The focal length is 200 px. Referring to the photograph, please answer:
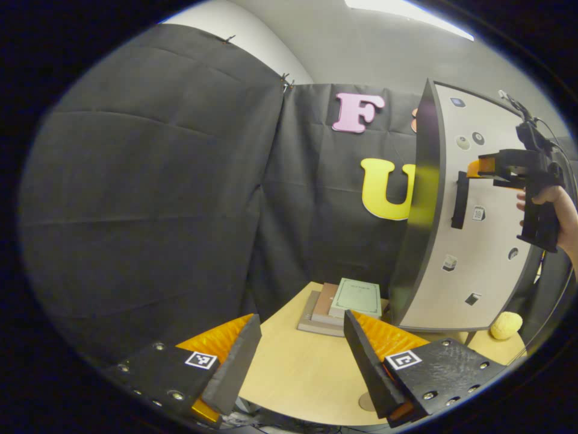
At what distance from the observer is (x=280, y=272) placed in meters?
1.097

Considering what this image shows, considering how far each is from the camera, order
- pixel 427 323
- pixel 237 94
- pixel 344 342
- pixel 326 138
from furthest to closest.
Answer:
pixel 326 138, pixel 237 94, pixel 344 342, pixel 427 323

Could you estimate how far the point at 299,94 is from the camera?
1126 mm

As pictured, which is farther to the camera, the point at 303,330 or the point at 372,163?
the point at 372,163

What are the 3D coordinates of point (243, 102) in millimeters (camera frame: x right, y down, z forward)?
(-259, -705, 854)

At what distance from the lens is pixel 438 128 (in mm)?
366

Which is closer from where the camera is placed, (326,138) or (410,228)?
(410,228)

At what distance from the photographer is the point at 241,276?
1.016 metres

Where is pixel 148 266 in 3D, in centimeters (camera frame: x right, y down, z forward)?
(-55.5, 21.2, 58.4)

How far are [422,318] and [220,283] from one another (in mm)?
904

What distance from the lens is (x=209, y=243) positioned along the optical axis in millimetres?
831

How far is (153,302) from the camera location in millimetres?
588

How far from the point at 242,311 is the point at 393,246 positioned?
100.9 centimetres

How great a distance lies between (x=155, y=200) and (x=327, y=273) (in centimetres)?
96.9

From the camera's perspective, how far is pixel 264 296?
116.8 cm

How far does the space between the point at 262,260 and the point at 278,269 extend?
0.393 ft

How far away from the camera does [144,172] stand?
539 mm

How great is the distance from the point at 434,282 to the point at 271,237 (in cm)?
87.4

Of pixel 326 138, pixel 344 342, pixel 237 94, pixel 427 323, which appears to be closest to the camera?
pixel 427 323

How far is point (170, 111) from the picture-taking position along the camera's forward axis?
550 mm

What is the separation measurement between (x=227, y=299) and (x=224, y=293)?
53 millimetres

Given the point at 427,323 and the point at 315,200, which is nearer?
the point at 427,323

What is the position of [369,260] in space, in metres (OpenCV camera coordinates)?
(0.434, 0.266, 0.956)
